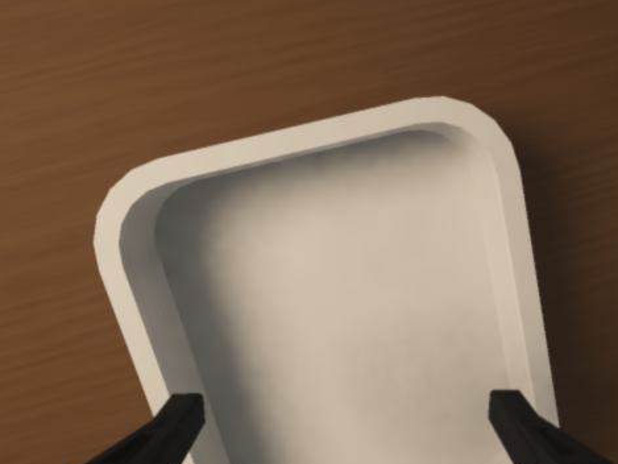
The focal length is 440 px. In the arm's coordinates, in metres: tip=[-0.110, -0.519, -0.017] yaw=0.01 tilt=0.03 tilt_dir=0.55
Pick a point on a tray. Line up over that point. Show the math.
Tray: at (336, 331)
Spot straight below the gripper: (345, 331)
Offset right in the image: about -0.004 m
Offset up in the image: about 0.000 m
Image right, in the arm's axes = (cos(yaw), sin(yaw)) = (cos(0.01), sin(0.01)) = (1.000, 0.010)
Image up, in the arm's axes = (-sin(yaw), cos(yaw)) = (-0.010, 1.000)
Move = offset right * image right + offset up * image up = -0.004 * (1.000, 0.010) + 0.000 * (-0.010, 1.000) = (-0.004, 0.000) m
New position = tip + move = (-0.110, -0.519) + (-0.004, 0.000) = (-0.114, -0.519) m
Length of the move = sqrt((-0.004)^2 + 0.000^2) = 0.004 m
Lined up before moving (within 0.02 m)? 0.004 < 0.02, so yes
